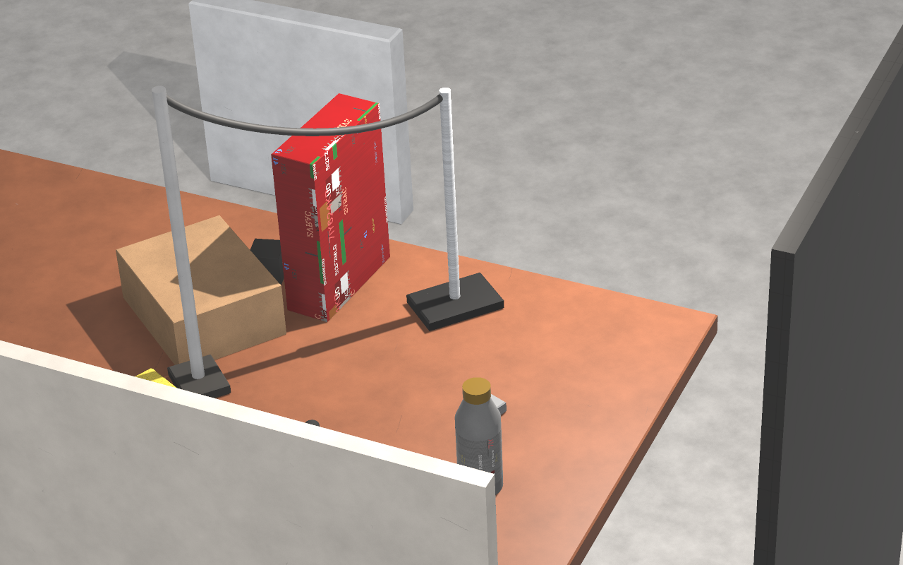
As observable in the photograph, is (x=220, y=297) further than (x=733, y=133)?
No

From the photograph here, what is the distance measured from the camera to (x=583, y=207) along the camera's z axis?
4.266 metres

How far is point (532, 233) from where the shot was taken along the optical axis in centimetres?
419.8

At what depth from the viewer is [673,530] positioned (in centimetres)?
348.4

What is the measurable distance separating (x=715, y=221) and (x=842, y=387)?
7.050 feet

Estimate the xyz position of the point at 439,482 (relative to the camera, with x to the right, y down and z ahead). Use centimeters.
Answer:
(-1.0, 17.9, 191.9)

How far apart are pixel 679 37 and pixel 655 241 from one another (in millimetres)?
813

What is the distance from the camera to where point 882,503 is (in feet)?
8.042

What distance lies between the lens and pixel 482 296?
2.586 m

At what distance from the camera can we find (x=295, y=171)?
2.470m

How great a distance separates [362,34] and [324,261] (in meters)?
1.548

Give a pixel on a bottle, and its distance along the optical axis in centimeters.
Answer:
(479, 430), 225.5 centimeters

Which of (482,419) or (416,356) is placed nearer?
(482,419)

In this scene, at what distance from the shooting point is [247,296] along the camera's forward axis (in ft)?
8.225

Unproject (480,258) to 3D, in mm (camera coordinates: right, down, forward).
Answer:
(55, -47, 4137)

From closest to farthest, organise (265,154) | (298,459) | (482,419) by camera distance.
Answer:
(298,459)
(482,419)
(265,154)

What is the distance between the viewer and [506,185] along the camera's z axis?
14.247 ft

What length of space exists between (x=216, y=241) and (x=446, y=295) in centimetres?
28.8
